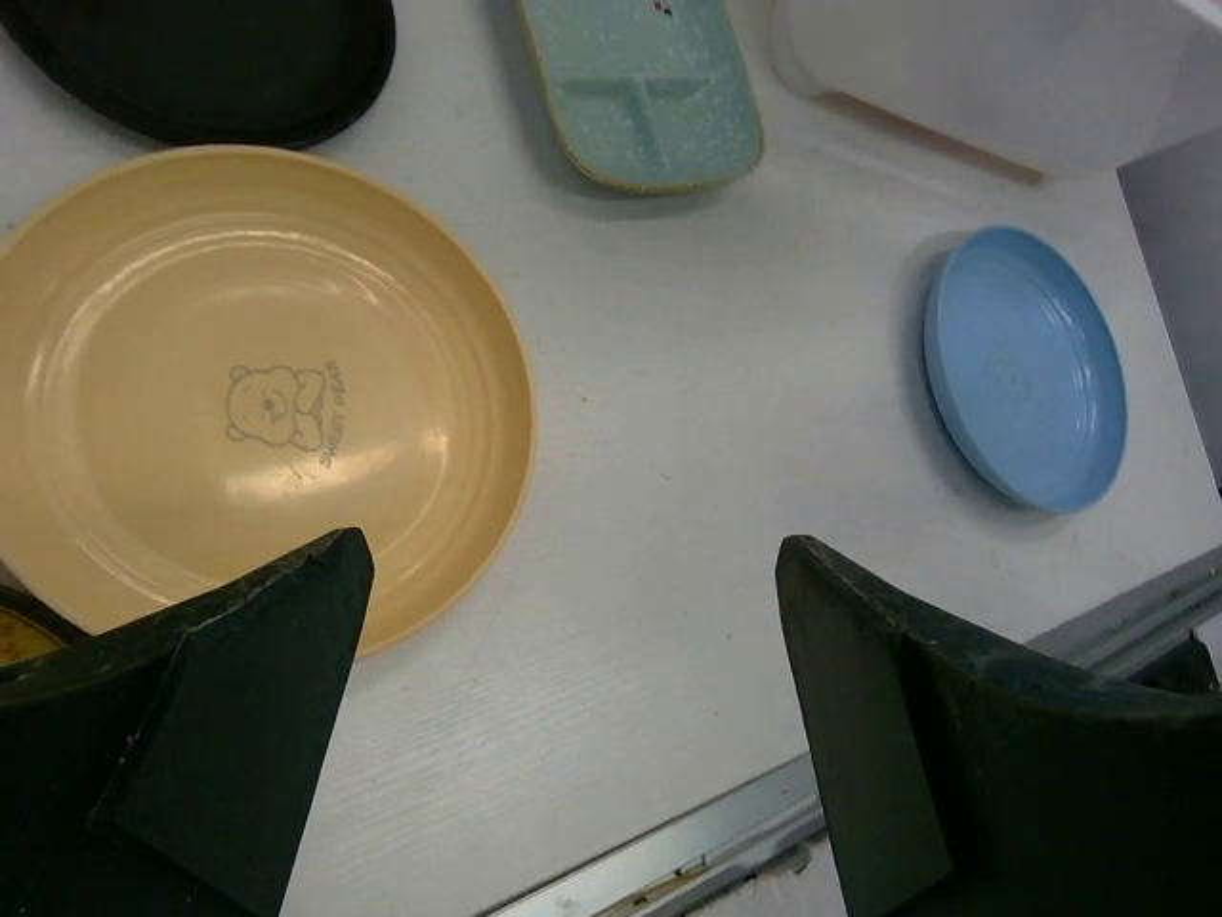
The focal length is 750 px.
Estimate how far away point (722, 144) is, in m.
0.416
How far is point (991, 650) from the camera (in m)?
0.086
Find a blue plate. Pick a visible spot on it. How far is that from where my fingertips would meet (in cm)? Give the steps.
Where the fingertips would meet: pixel (569, 550), depth: about 14.9 cm
Blue plate: pixel (1020, 348), depth: about 52.9 cm
Forward = object depth - fingertip depth = 52.9 - 14.9 = 38.0 cm
Right of the fingertips: about 30.7 cm
Down from the fingertips: about -10.0 cm
Straight-line distance = sqrt(forward^2 + right^2 + down^2) = sqrt(38.0^2 + 30.7^2 + (-10.0)^2) = 49.9 cm
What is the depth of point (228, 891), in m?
0.096
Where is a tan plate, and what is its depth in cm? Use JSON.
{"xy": [256, 358], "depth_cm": 29.8}
